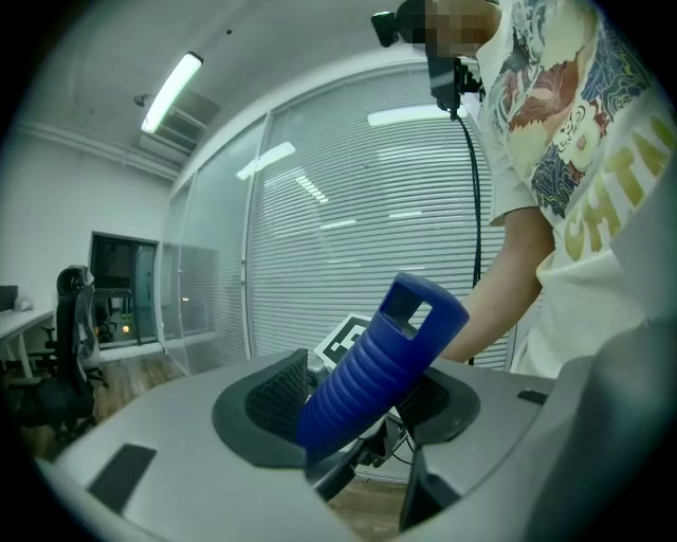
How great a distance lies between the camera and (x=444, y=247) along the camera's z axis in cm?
54.5

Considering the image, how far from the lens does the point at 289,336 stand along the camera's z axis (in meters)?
0.766

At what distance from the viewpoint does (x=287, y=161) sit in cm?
86.2

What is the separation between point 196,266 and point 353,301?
1.522 meters

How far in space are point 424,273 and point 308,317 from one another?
1.783 feet

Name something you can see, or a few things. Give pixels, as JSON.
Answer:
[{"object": "blue ribbed handle grip", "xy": [377, 360]}]

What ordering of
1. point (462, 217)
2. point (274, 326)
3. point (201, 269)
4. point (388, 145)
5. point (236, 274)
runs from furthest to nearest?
point (201, 269) > point (236, 274) > point (274, 326) > point (388, 145) > point (462, 217)

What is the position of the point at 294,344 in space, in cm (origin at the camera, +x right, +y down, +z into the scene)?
(-24.6, 38.1, 75.2)

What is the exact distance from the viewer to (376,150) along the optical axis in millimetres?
663

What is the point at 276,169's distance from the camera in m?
0.889

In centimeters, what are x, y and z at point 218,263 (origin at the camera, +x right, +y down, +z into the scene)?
(-93.4, -5.2, 102.1)

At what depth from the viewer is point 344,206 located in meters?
0.700

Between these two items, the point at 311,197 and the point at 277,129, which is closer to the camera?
the point at 311,197

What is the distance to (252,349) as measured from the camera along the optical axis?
848mm

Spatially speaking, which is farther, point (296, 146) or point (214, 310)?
point (214, 310)

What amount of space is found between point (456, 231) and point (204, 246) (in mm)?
1758

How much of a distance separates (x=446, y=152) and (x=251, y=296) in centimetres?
127.0

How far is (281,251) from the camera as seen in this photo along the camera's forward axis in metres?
0.811
